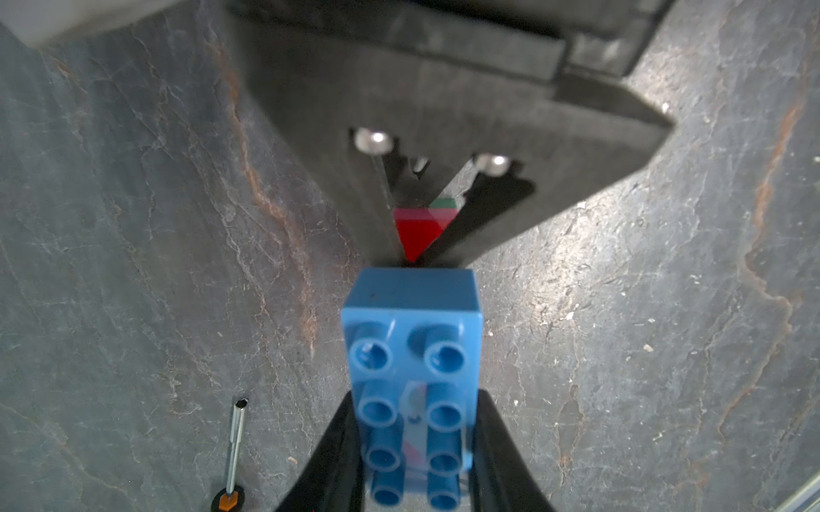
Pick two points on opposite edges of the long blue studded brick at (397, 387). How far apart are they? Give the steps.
Real span ~ 3.0 cm
Opposite edges: (352, 386), (477, 390)
Apparent span = sqrt((477 - 352)**2 + (390 - 386)**2) = 125 px
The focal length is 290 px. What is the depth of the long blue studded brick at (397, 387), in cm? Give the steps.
Distance = focal length * real span / apparent span = 290 * 3.0 / 125 = 7.0 cm
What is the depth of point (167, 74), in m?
0.143
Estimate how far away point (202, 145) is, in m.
0.154
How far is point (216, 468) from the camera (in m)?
0.248
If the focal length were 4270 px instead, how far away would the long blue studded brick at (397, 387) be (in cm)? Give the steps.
Distance = focal length * real span / apparent span = 4270 * 3.0 / 125 = 102.5 cm
